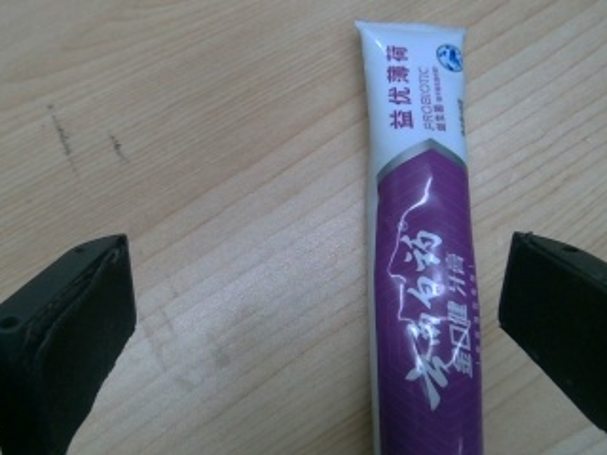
**Question:** depth of the purple-and-white toothpaste tube at pixel (x=423, y=256)
[1] 6.6 centimeters
[2] 13.6 centimeters
[3] 28.4 centimeters
**Answer:** [2] 13.6 centimeters

**Question:** How far off is pixel (x=338, y=18) from whoever took this picture?
[1] 33.7 centimeters
[2] 18.5 centimeters
**Answer:** [2] 18.5 centimeters

**Question:** In this photo, does pixel (x=8, y=277) lie less than 28 centimeters from the point the shot was taken from?
[1] Yes
[2] No
**Answer:** [1] Yes

**Question:** Tell me the distance from the viewpoint to pixel (x=325, y=114).
[1] 17.2 centimeters
[2] 10.3 centimeters
[3] 6.1 centimeters
**Answer:** [1] 17.2 centimeters

**Question:** Estimate how far from the lens pixel (x=226, y=275) is.
[1] 23.3 centimeters
[2] 15.6 centimeters
**Answer:** [2] 15.6 centimeters

